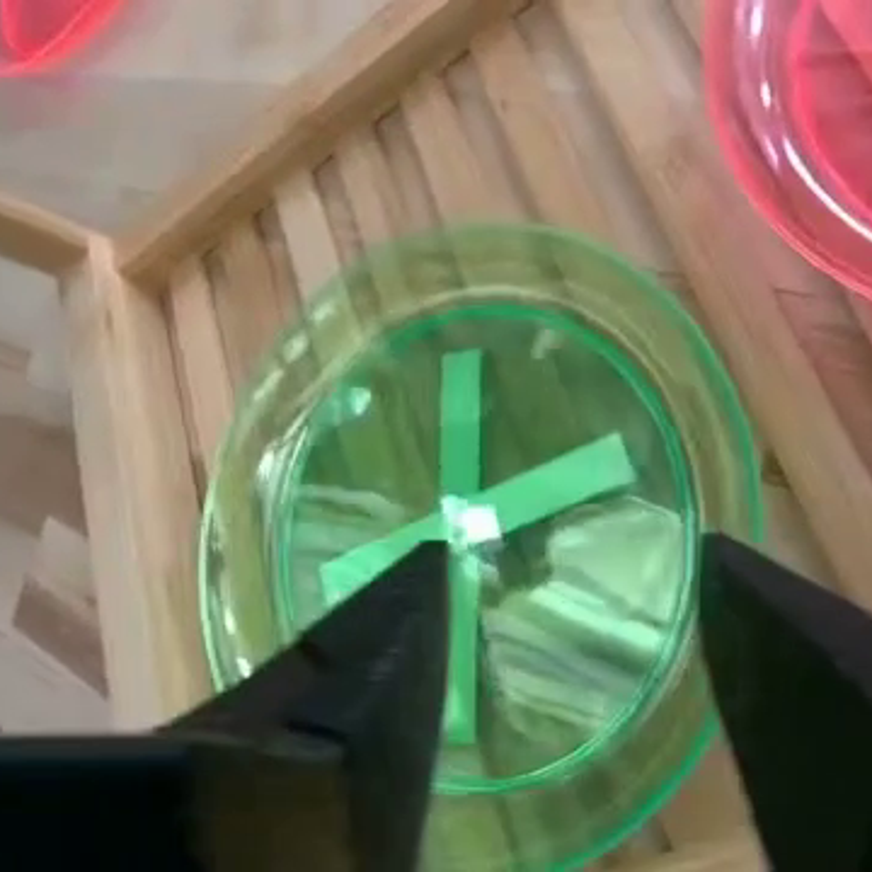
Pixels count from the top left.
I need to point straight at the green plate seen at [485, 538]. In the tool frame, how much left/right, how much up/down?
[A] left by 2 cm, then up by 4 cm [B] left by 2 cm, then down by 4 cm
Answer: B
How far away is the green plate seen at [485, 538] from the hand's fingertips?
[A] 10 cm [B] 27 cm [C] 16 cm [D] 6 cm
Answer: A
